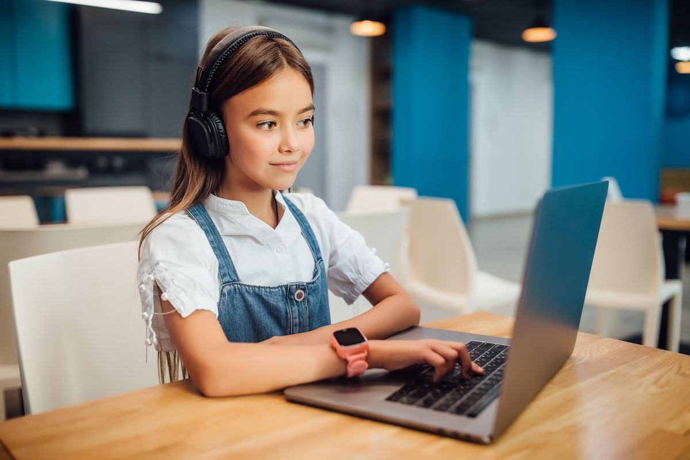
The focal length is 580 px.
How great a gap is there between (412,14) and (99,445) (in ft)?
25.0

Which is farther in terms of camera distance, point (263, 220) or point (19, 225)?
point (19, 225)

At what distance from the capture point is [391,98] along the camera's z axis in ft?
27.0

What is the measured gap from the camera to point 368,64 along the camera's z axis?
829cm

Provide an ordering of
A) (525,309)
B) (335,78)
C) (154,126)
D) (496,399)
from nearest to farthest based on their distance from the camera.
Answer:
(525,309), (496,399), (154,126), (335,78)

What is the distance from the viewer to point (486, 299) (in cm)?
234

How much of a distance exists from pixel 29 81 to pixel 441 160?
5.09 metres

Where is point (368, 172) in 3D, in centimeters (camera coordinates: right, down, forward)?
(35, -83, 834)

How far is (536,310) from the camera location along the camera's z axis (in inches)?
24.6

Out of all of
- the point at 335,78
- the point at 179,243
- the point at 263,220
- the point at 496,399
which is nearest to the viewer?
the point at 496,399

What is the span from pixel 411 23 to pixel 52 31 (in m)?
4.28

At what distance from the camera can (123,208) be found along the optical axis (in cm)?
306

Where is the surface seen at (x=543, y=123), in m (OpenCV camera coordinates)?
(3.76, -2.03, 10.93)

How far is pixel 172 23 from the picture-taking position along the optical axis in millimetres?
6250

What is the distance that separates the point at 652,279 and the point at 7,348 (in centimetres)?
235

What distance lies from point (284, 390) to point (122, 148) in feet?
18.4

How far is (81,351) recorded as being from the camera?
1.03 metres

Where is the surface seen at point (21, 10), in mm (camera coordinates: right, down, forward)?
(-3021, -2054, 5375)

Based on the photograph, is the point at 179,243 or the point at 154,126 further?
the point at 154,126

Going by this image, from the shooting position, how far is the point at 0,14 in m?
5.27

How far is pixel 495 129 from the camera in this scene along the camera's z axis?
9922mm

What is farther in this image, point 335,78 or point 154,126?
point 335,78

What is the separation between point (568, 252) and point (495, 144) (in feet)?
31.8
